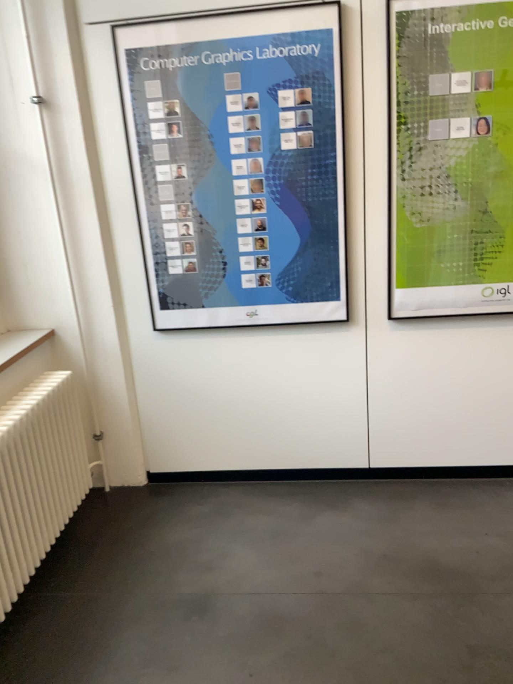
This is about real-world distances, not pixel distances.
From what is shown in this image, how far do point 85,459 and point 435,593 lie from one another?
5.38 feet

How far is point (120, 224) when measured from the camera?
2570 mm

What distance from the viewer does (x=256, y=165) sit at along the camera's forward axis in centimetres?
243

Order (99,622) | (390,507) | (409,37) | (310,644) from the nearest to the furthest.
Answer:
(310,644), (99,622), (409,37), (390,507)

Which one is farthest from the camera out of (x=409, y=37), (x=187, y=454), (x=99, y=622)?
(x=187, y=454)

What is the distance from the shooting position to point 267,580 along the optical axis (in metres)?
2.25

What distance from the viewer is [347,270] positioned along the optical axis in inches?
100

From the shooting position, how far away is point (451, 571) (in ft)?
7.28

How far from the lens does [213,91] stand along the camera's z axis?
2.35 metres

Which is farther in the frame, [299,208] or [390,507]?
[390,507]

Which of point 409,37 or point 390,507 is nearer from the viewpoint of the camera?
point 409,37

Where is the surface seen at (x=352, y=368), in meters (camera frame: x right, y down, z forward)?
(0.46, 0.16, 2.69)

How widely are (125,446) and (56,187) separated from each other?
1.29m

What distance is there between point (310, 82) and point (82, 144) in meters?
0.99

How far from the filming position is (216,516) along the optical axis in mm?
2682

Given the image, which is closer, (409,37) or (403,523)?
(409,37)

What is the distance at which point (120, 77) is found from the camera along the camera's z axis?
2375mm

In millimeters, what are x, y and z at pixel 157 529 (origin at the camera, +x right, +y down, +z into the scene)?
(-444, 885, 2605)

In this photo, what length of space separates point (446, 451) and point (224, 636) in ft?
4.56

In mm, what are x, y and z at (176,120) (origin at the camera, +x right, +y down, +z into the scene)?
(-331, -898, 2400)

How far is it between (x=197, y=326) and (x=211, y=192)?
616 mm

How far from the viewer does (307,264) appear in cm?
255

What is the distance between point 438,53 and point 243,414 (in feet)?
5.82
